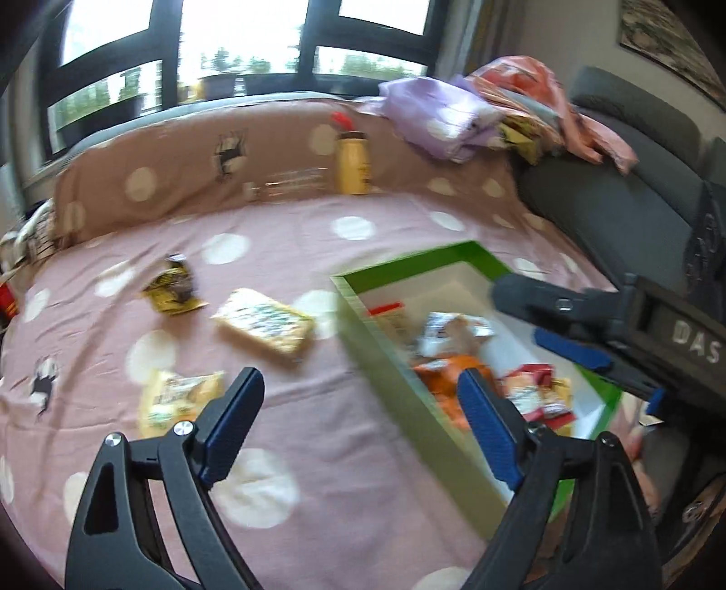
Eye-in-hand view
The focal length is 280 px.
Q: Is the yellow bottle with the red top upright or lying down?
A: Upright
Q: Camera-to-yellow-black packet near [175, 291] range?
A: It's roughly 25.8 cm from the lens.
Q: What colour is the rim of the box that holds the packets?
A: Green
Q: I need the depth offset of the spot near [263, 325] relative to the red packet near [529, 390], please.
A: 6.4 cm behind.
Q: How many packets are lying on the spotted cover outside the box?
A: There are three packets outside the box.
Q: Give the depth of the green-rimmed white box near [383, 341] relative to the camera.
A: It's roughly 20.5 cm from the lens.
